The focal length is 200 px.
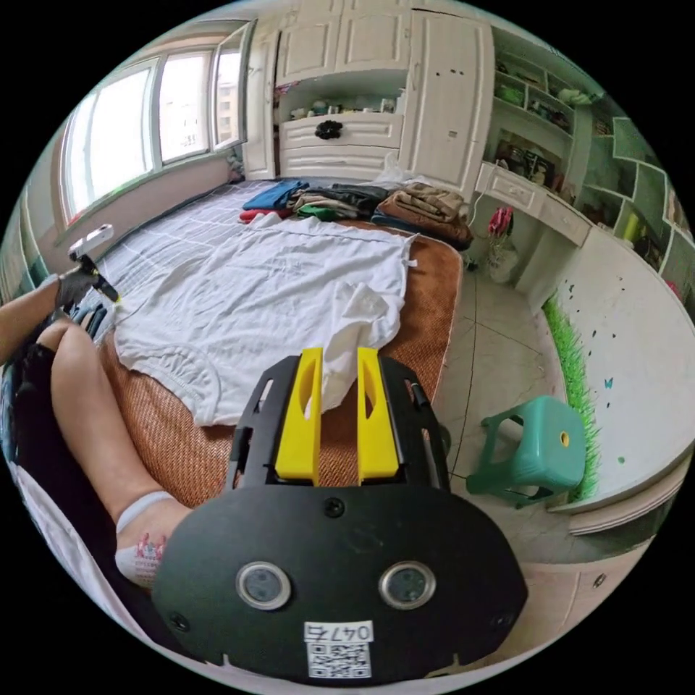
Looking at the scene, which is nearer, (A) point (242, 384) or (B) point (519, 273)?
(A) point (242, 384)

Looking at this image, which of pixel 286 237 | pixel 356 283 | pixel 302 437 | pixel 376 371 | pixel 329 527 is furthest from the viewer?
pixel 286 237

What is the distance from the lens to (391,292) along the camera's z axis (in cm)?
34.9

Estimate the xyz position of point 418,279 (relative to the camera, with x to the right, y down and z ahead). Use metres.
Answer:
(0.150, -0.159, 0.411)

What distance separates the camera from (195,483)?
14.4 cm

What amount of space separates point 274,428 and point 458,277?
0.539 meters

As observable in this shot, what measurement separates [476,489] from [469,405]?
1.131 feet

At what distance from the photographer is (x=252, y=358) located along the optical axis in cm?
24.9

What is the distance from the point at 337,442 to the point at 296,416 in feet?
0.439

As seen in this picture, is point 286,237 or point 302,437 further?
point 286,237

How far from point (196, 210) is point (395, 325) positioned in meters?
1.510

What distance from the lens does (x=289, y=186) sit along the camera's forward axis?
67.8cm

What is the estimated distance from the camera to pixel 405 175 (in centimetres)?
81.7

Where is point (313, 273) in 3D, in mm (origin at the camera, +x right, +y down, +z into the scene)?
(-75, -161, 392)

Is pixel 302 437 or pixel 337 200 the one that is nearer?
pixel 302 437

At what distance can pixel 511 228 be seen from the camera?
0.757 m

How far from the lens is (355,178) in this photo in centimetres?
98.1

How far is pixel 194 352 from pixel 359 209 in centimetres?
68.2

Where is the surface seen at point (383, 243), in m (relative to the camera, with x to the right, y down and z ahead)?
(0.091, -0.297, 0.506)

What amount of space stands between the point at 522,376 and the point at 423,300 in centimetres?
92.8

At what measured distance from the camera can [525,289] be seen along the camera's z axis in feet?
4.156

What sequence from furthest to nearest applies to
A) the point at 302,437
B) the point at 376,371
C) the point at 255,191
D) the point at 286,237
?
1. the point at 255,191
2. the point at 286,237
3. the point at 376,371
4. the point at 302,437

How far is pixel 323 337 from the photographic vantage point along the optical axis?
281 millimetres
